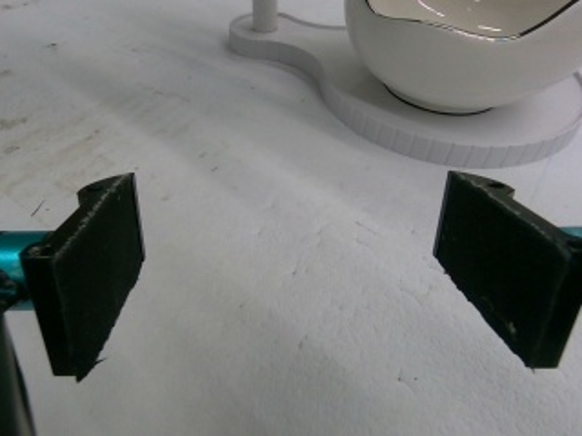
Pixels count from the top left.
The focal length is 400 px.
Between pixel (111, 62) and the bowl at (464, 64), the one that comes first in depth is the bowl at (464, 64).
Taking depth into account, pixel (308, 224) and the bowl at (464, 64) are 10.5 cm apart.
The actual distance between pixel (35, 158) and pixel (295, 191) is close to 15.5 cm.
